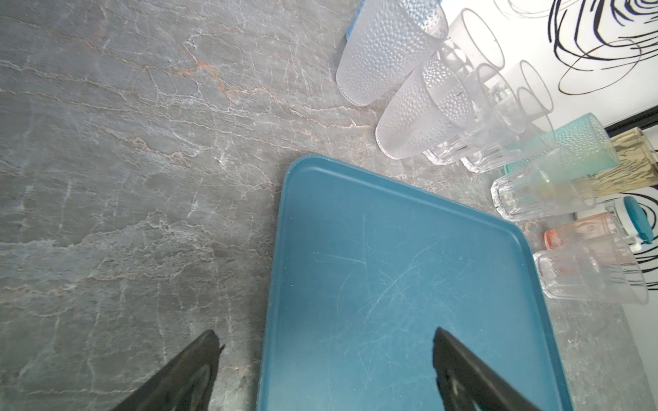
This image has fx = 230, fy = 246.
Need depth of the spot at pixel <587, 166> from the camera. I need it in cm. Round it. about 33 centimeters
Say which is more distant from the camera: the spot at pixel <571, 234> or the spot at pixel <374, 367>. the spot at pixel <571, 234>
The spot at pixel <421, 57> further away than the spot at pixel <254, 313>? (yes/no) yes
